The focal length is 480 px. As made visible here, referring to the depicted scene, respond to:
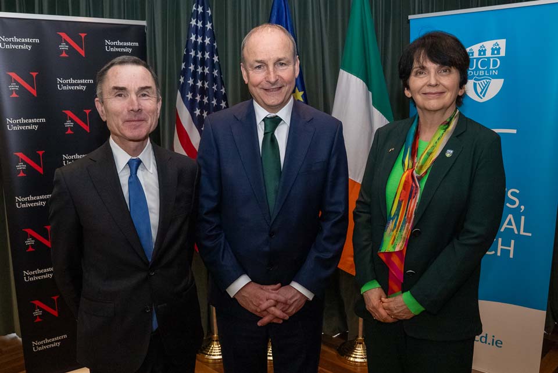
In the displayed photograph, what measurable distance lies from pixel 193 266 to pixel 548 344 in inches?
108

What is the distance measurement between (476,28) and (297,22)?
4.48ft

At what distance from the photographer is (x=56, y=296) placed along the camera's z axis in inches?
115

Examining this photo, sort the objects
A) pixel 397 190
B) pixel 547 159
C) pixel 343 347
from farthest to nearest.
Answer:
pixel 343 347
pixel 547 159
pixel 397 190

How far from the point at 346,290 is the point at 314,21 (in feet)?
6.96

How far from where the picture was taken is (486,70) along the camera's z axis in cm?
285

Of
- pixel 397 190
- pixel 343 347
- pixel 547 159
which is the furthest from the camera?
pixel 343 347

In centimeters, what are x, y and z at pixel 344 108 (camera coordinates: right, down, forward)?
(44, -52, 316)

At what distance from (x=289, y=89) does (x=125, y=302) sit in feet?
3.19

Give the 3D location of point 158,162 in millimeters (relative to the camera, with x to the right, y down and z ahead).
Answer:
(-427, -87, 1697)

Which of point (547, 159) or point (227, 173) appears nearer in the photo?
point (227, 173)

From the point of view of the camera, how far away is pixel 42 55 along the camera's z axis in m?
2.71

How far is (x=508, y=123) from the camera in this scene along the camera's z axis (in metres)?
2.81

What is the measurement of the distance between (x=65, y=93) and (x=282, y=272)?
1796 mm

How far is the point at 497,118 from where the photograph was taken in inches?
112

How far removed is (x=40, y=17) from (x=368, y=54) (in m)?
2.00

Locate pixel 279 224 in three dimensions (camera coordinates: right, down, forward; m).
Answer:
(0.00, 0.14, 1.79)

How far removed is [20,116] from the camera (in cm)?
270

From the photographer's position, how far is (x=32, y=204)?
9.14 feet

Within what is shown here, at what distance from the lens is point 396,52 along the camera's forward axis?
3.94 m

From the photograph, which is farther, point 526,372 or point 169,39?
point 169,39

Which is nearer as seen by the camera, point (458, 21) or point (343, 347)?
point (458, 21)

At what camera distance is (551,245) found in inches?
108
